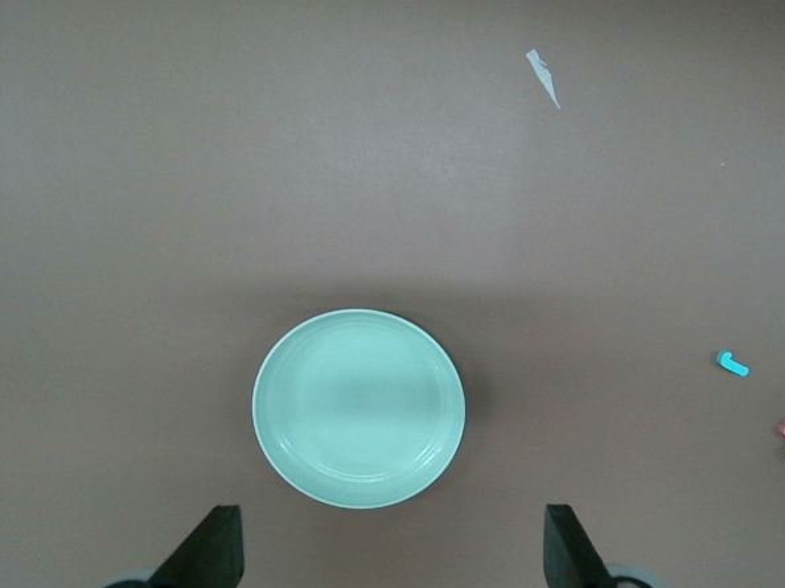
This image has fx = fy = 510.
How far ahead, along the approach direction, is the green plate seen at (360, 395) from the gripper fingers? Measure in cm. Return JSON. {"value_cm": 33.1}
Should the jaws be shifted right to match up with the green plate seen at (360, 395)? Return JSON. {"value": false}
